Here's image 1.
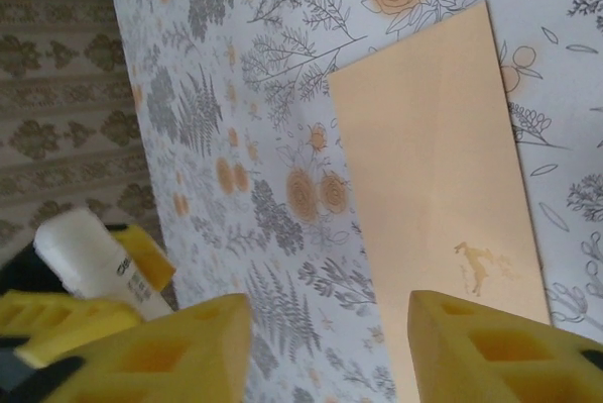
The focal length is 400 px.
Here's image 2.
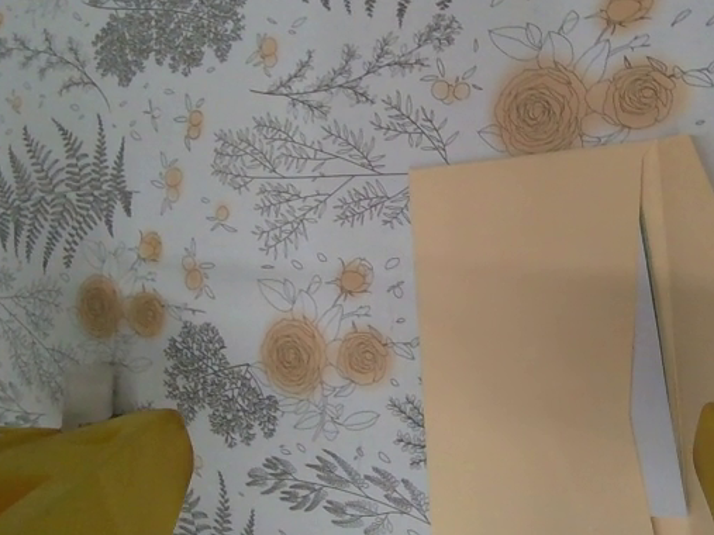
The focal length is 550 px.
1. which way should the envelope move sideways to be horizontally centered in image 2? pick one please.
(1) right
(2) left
2
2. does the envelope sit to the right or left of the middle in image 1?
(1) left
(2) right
2
